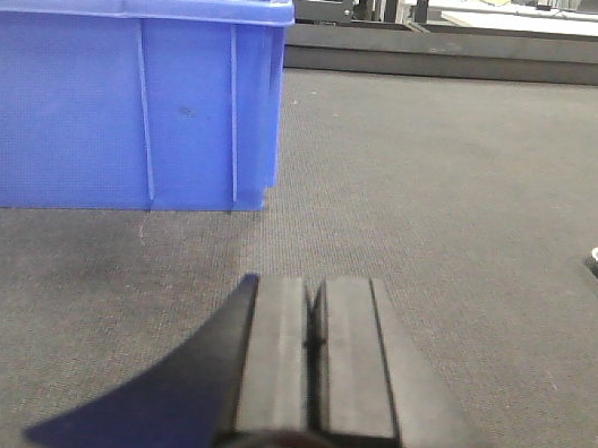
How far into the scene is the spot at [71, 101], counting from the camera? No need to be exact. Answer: 41 centimeters
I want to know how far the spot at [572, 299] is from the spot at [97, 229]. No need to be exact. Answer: 35 centimeters
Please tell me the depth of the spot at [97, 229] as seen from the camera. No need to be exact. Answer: 43 centimeters
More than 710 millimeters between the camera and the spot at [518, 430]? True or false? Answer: false
